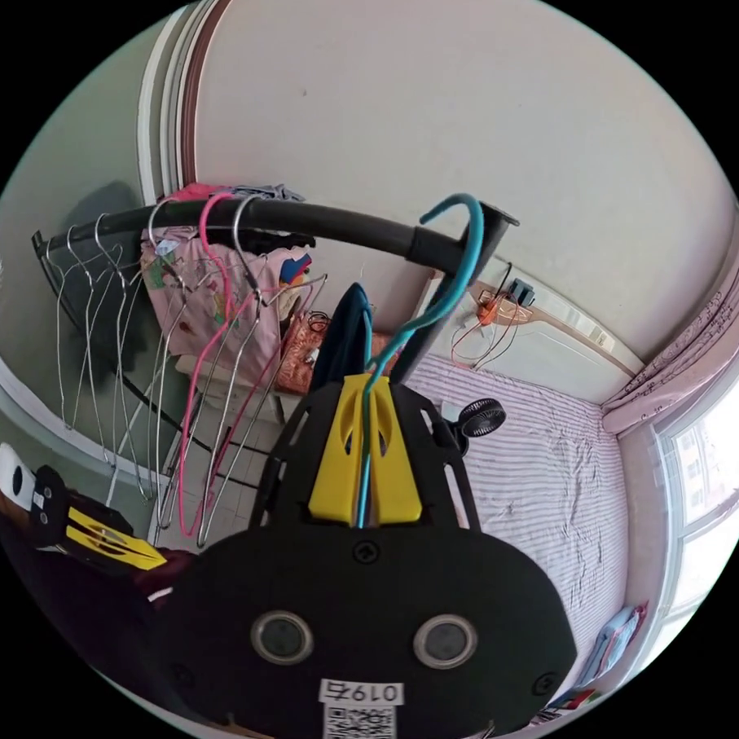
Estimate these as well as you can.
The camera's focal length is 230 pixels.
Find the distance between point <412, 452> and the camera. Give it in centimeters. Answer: That's 7.4 centimeters.
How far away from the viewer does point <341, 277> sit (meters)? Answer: It's roughly 1.015 meters from the lens.
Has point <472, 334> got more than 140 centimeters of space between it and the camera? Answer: No.
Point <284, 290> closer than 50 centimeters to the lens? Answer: No.
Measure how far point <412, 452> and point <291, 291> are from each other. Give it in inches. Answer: Somewhere around 31.6 inches.
